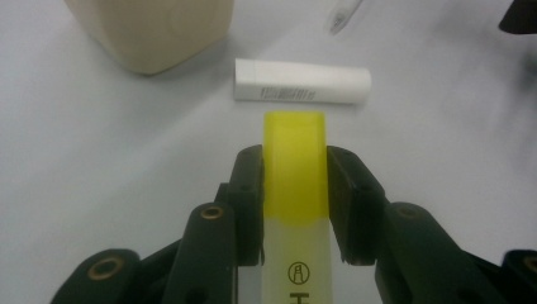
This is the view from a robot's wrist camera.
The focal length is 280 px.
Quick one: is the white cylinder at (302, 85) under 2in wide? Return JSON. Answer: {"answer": true}
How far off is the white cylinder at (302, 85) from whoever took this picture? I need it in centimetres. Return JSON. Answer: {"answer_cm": 17.3}
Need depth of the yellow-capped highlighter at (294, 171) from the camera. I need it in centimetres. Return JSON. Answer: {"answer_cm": 8.4}
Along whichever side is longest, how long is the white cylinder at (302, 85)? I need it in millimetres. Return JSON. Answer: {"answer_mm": 90}
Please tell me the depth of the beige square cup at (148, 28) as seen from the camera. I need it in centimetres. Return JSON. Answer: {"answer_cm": 13.5}
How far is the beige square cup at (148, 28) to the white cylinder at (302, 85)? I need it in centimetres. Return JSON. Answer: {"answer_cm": 9.1}
